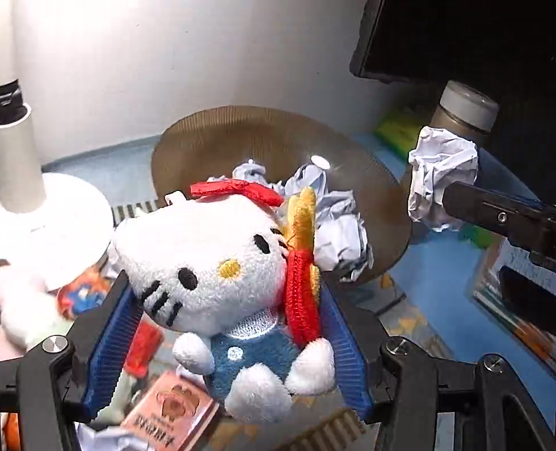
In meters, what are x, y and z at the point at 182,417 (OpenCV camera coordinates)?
(-0.058, 0.131, 0.202)

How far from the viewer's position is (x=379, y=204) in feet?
1.299

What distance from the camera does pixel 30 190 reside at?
267mm

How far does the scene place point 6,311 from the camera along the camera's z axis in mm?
176

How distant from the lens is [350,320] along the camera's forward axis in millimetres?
94

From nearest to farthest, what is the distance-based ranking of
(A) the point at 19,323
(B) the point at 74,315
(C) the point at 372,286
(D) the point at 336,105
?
(A) the point at 19,323, (B) the point at 74,315, (C) the point at 372,286, (D) the point at 336,105

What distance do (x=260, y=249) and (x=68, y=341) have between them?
61 millimetres

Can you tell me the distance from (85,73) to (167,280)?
12.11 inches

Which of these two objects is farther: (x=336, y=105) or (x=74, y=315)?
(x=336, y=105)

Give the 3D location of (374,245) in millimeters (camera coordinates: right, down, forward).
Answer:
(100, 22, 351)

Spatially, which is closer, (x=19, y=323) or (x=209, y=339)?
(x=209, y=339)

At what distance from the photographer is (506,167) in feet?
1.744

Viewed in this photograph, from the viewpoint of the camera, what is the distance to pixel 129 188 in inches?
14.29

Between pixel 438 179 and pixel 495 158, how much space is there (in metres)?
0.497

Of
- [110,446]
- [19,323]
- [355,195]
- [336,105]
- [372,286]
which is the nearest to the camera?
[110,446]

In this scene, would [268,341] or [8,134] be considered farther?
[8,134]

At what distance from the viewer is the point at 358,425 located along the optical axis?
0.817 ft

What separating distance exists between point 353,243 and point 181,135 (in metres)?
0.213

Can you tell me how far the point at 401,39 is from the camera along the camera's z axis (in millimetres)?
347

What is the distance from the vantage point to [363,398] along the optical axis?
0.072 meters

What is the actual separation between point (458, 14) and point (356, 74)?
175 millimetres

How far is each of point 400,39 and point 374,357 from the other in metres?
0.381

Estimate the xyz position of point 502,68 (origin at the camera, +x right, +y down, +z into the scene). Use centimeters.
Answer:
(37.6, -23.3, 43.6)
